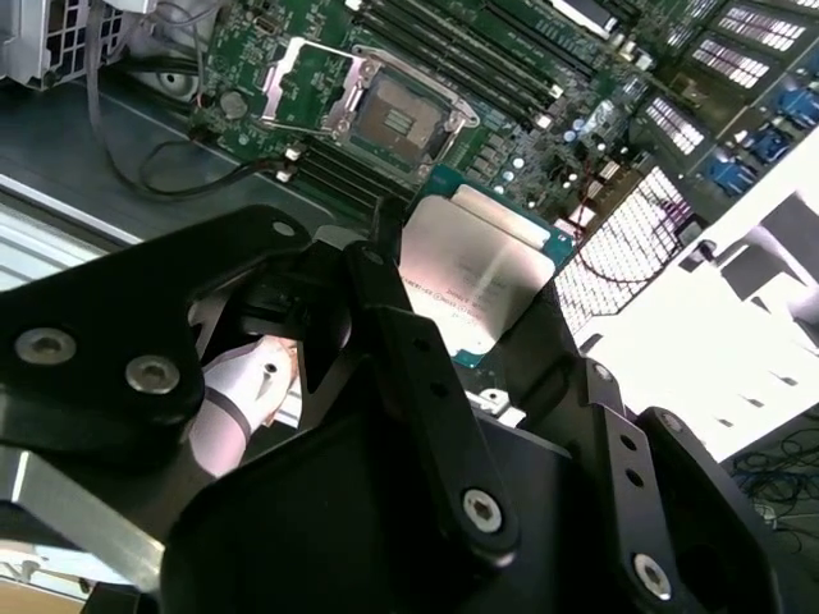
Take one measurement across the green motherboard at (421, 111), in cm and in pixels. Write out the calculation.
Real span ≈ 32.0 cm
Endpoints: (196, 111), (632, 111)
Apparent span = 632 - 196 = 436 px
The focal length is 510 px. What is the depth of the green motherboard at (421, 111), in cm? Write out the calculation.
Distance from the camera = focal length · real span / apparent span = 510 · 32.0 / 436 = 37.4 cm
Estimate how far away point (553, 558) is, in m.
0.071
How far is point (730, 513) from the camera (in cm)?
9.3
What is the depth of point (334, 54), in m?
0.349
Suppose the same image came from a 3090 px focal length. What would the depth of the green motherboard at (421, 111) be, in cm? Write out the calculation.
Distance from the camera = focal length · real span / apparent span = 3090 · 32.0 / 436 = 226.8 cm
